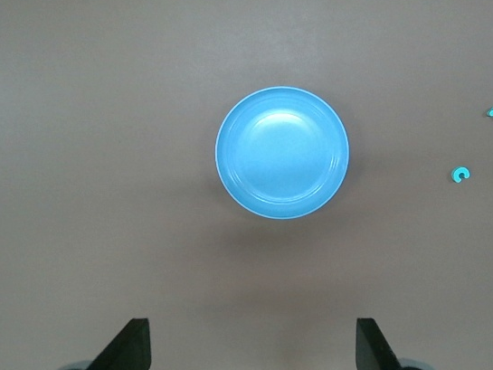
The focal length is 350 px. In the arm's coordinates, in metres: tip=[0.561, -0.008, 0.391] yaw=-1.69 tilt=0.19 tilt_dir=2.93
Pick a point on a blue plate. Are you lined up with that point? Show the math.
Blue plate: pixel (282, 148)
Where the gripper would land: (273, 164)
Offset right in the picture ≈ 0.014 m
Offset up in the picture ≈ 0.024 m
Picture right, in the arm's axes = (cos(yaw), sin(yaw)) = (cos(-1.69), sin(-1.69)) = (-0.119, -0.993)
Picture up, in the arm's axes = (-sin(yaw), cos(yaw)) = (0.993, -0.119)
Move = offset right × picture right + offset up × picture up = 0.014 × (-0.119, -0.993) + 0.024 × (0.993, -0.119) = (0.022, -0.017) m
New position = tip + move = (0.561, -0.008) + (0.022, -0.017) = (0.583, -0.025) m
Distance to move = √(0.022² + (-0.017)²) = 0.028 m
Lined up (within 0.02 m)? 0.028 ≥ 0.02, so no
